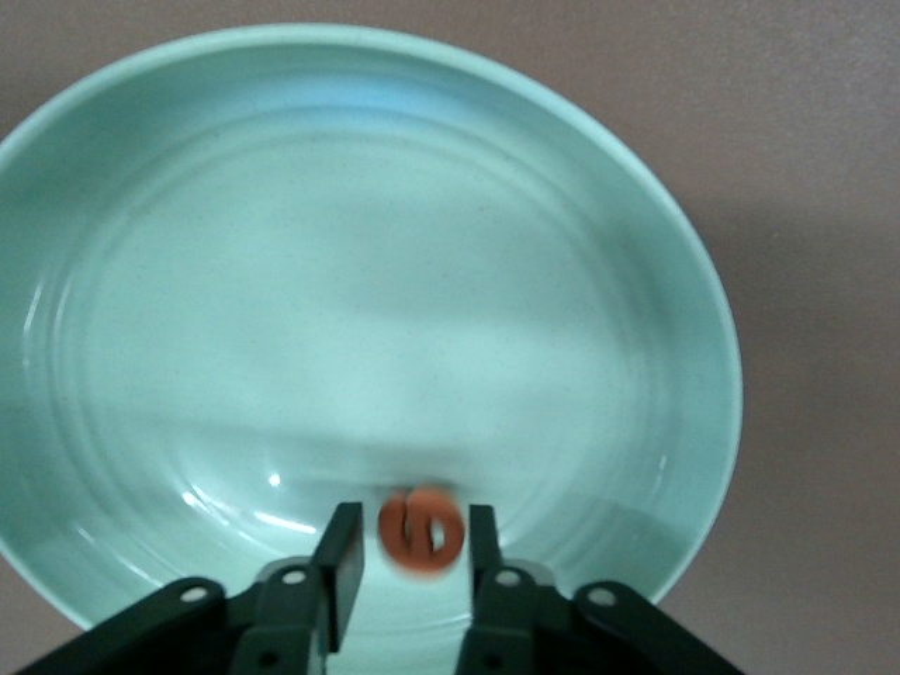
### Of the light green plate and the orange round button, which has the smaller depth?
the light green plate

